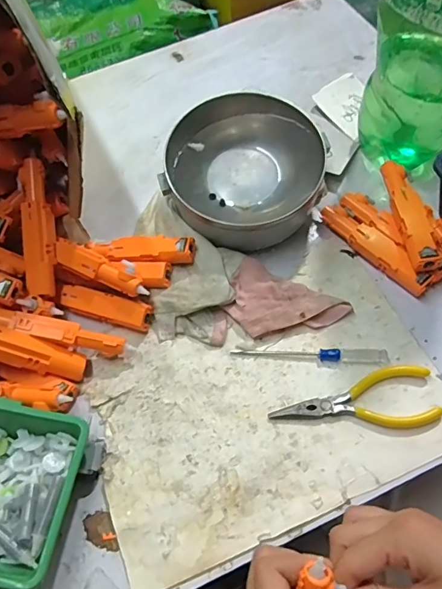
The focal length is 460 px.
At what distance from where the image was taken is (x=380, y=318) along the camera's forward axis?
0.40 meters

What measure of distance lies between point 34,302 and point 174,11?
0.48 m

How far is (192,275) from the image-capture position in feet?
1.36

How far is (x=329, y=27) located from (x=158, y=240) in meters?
0.40

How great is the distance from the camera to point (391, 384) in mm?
369

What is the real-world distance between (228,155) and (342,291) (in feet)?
0.57

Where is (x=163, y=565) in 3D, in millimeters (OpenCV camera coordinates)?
(-40, 186, 313)

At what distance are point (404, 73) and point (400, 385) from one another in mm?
320

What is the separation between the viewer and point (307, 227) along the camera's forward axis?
1.498 ft

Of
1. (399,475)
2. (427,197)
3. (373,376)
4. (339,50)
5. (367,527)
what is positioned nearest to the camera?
(367,527)

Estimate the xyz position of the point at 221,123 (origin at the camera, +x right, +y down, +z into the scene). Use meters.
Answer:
(0.001, -0.164, 0.448)

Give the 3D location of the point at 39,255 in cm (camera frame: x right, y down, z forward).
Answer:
(-15.5, -3.3, 39.6)

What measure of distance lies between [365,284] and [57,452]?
29.3 centimetres

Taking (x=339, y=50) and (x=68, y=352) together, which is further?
(x=339, y=50)

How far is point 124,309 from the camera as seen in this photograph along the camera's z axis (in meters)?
0.40

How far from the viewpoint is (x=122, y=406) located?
1.238 ft

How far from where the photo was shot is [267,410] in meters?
0.37

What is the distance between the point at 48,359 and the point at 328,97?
16.25 inches

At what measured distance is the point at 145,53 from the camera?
0.61 m

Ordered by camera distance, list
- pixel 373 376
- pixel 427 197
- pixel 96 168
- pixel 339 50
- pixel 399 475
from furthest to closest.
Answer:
pixel 339 50
pixel 96 168
pixel 427 197
pixel 373 376
pixel 399 475

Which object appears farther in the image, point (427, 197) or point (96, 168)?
point (96, 168)

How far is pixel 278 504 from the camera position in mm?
328
